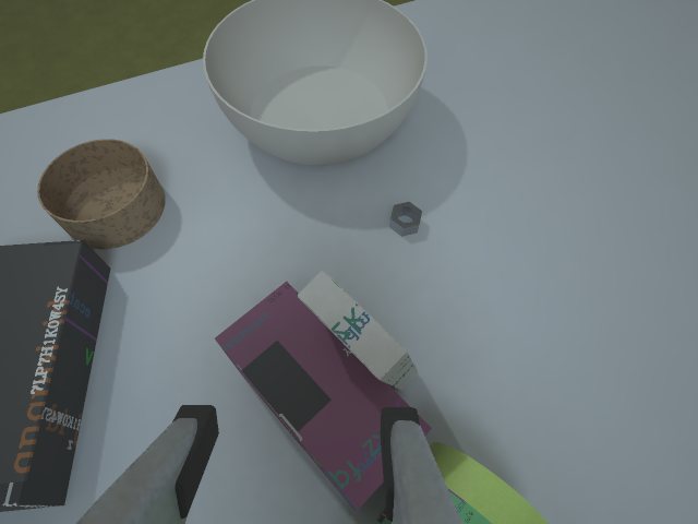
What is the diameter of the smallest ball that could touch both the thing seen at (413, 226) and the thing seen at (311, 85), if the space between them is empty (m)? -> 0.04
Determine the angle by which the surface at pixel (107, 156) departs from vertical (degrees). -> 0
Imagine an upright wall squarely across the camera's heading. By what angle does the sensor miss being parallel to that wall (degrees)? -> 61
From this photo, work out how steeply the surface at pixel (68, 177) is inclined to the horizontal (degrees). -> 90
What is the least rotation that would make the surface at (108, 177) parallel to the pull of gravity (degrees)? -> 90
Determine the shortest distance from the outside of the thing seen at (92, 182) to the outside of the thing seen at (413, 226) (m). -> 0.15
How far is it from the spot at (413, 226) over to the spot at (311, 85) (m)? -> 0.16
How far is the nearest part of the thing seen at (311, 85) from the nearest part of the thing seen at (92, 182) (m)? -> 0.06
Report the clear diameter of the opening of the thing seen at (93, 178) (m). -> 0.06
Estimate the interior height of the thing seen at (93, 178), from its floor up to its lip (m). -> 0.03
